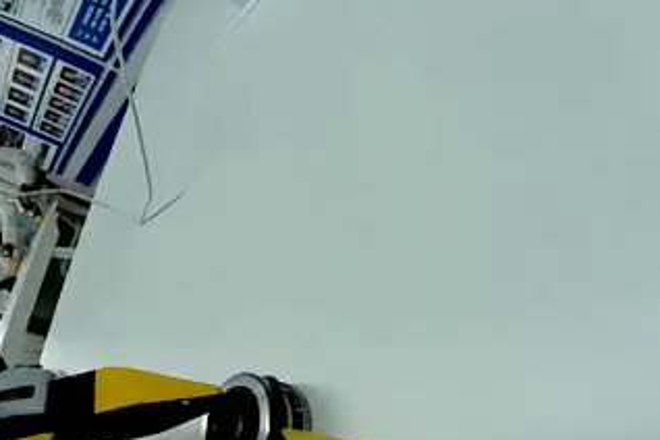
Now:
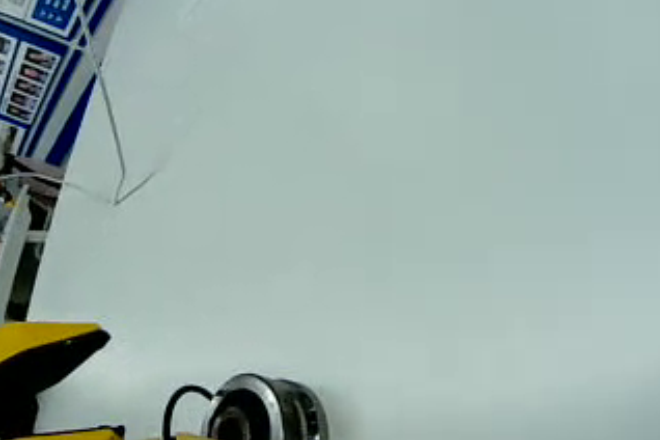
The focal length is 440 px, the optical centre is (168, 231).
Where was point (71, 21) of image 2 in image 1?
[107, 43]
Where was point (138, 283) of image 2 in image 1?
[158, 297]
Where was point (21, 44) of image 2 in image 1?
[57, 62]
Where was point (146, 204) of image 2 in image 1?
[170, 224]
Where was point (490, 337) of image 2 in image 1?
[456, 345]
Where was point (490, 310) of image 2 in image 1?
[457, 321]
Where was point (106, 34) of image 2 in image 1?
[140, 59]
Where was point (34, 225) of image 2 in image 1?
[61, 241]
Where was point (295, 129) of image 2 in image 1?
[306, 160]
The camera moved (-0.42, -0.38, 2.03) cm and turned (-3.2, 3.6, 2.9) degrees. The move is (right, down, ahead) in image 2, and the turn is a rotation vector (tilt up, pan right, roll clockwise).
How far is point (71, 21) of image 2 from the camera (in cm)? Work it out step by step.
In image 1: (107, 43)
Lens distortion: too large to triangulate
Estimated depth ≈ 253.6 cm
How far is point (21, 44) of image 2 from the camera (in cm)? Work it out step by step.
In image 1: (57, 62)
Lens distortion: too large to triangulate
Estimated depth ≈ 274.7 cm
